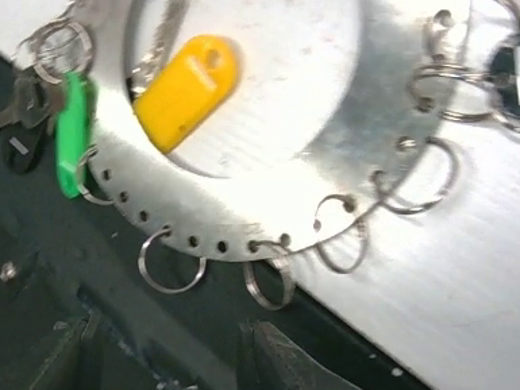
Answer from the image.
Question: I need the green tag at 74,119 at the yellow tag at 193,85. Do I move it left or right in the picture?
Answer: Right

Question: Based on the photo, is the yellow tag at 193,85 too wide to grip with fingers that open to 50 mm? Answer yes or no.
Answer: No

